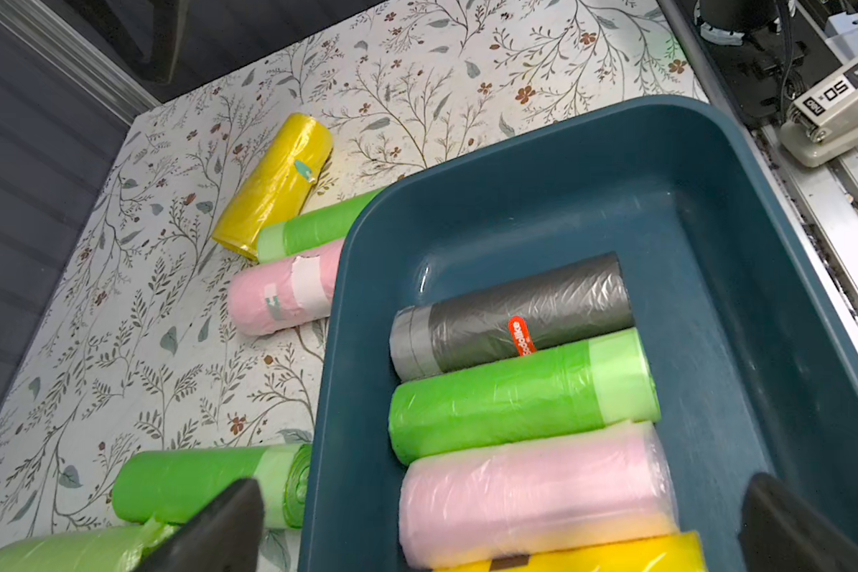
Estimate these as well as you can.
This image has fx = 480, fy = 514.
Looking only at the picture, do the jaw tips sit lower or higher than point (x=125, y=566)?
In the picture, the jaw tips appear higher than point (x=125, y=566).

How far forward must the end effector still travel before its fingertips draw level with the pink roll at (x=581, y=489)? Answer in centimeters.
Projected onto the approach axis, the distance from the fingertips to the pink roll at (x=581, y=489) comes to 7.7 cm.

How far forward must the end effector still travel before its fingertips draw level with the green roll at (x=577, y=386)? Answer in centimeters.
Projected onto the approach axis, the distance from the fingertips to the green roll at (x=577, y=386) comes to 12.0 cm.

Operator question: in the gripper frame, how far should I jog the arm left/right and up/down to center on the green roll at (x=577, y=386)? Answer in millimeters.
The in-plane displacement from the gripper axis to the green roll at (x=577, y=386) amounts to 40 mm to the right and 90 mm down.

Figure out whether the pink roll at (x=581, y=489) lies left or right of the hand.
With respect to the fingers, the pink roll at (x=581, y=489) is located on the right.

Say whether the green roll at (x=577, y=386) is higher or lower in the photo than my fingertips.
The green roll at (x=577, y=386) is higher in the photo.

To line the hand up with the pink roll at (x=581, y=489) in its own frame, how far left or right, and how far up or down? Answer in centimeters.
In the gripper frame, pointing the fingers straight at the pink roll at (x=581, y=489) calls for a shift of 3.7 cm to the right and 10.3 cm down.

